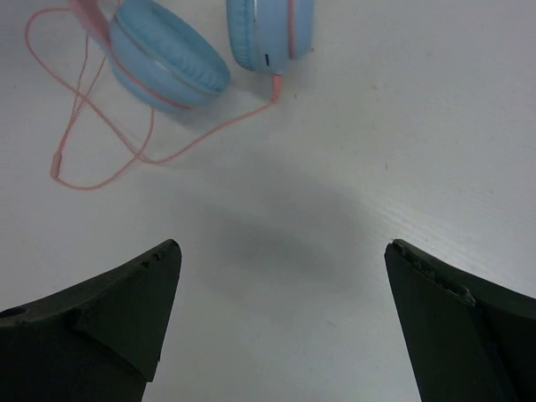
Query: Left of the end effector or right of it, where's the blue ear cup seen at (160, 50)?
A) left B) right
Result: A
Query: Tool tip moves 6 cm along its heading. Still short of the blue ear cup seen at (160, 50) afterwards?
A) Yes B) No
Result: A
